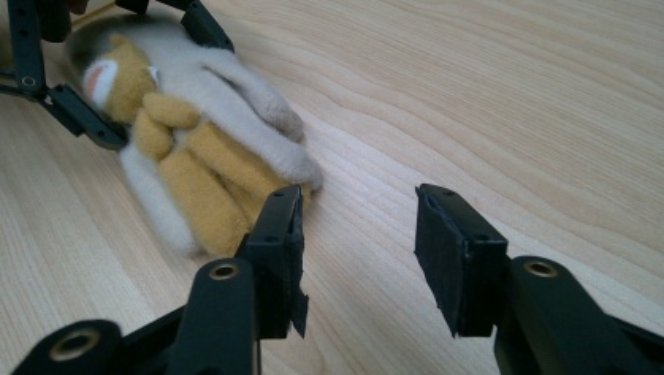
Operator: Estimate the camera's range to the surface at (244,27). A rough figure will do.
Robot: 271mm.
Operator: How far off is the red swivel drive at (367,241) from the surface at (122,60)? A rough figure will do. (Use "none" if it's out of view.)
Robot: none
Operator: At which pixel can you see any toy, and how far away, in mm? (Use "none" if it's out of view.)
Robot: (202,157), 161mm
Operator: What depth does the camera see the surface at (381,309) at? A rough figure will do.
Robot: 143mm.
